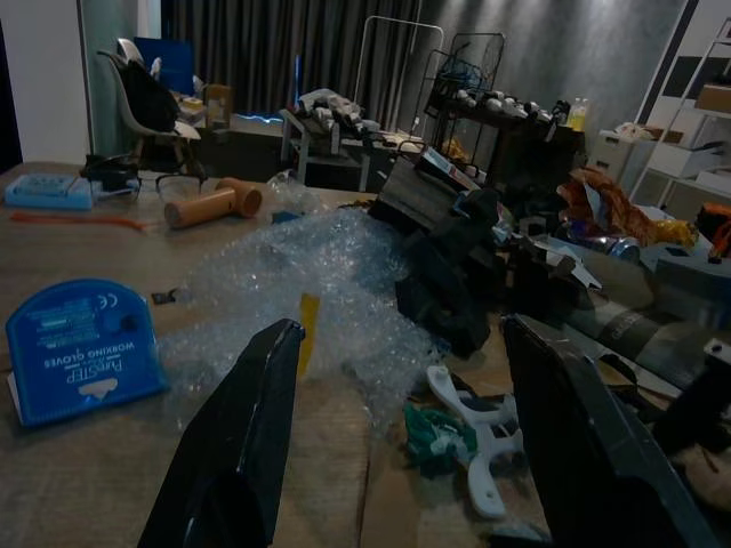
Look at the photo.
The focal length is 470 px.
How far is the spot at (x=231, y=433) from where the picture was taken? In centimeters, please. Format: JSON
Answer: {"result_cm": 7.2}
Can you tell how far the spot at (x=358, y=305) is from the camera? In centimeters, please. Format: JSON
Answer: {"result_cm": 32.9}
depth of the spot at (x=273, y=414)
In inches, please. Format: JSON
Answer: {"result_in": 3.3}
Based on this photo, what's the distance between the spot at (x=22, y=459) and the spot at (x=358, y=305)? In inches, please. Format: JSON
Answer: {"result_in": 8.0}
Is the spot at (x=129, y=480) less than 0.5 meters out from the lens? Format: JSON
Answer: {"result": true}
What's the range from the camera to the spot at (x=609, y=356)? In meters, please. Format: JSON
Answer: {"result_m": 0.389}
